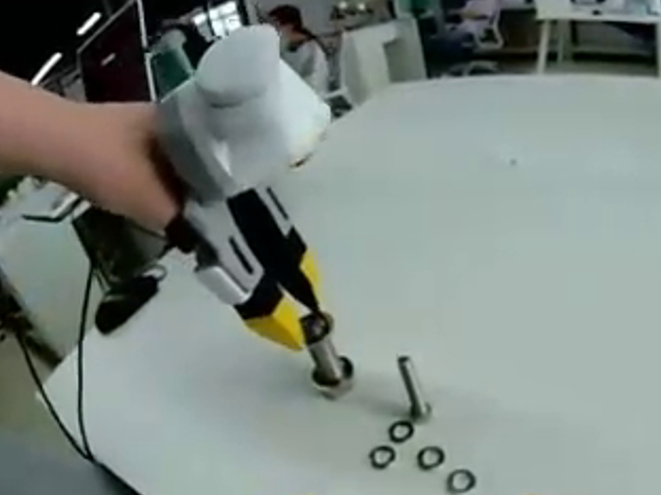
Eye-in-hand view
Which of these two is further from the camera: the stud at (414, 386), the surface at (630, 267)?
A) the surface at (630, 267)
B) the stud at (414, 386)
=> A) the surface at (630, 267)
The stud at (414, 386) from the surface at (100, 149), distance?
A) 244 mm
B) 394 mm
=> A) 244 mm
The surface at (155, 182) vs the surface at (159, 320): is the first one farther from the camera?
A) No
B) Yes
=> A) No
Now find how far the surface at (541, 81) is from the surface at (630, 267).
A) 1438 mm
B) 2687 mm
C) 770 mm
D) 5022 mm
=> C) 770 mm
What's the range from the camera to the surface at (212, 235)?
A) 174 mm
B) 246 mm
C) 346 mm
D) 488 mm
=> B) 246 mm
Let me know the depth of the surface at (541, 81).
A) 953 mm
B) 3270 mm
C) 1765 mm
D) 514 mm
=> A) 953 mm
